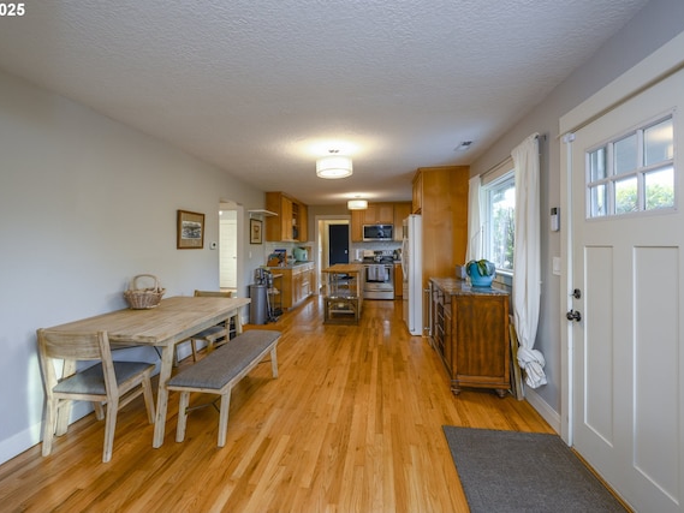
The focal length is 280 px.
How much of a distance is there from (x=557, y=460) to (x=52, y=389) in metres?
3.14

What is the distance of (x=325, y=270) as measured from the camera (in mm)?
4831

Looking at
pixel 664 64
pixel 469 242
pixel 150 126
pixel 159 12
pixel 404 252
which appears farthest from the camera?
pixel 404 252

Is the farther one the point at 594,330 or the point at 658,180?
the point at 594,330

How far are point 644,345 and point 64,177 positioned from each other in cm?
370

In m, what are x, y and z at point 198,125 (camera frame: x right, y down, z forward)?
(-1.29, -1.19, 2.64)

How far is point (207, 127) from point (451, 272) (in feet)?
11.1

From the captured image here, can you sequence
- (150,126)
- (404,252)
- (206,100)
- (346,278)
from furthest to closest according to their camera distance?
(346,278) > (404,252) > (150,126) > (206,100)

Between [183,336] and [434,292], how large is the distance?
269 centimetres

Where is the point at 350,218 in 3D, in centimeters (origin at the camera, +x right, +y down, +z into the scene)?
(25, -98, 718)

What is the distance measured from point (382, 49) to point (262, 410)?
8.61 ft

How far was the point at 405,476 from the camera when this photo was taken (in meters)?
1.58

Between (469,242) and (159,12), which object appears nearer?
(159,12)

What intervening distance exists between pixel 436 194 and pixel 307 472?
137 inches

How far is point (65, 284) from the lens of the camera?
7.14 ft

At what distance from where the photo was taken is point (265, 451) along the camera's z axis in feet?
5.97

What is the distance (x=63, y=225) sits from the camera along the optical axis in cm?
217

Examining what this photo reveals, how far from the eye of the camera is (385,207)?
693 cm

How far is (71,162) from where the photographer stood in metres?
2.22

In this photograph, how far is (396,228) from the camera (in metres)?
6.91

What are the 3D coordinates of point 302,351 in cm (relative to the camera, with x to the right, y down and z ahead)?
(-48, 120, 360)

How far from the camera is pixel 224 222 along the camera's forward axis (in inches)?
272

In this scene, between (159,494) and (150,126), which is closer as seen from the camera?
(159,494)
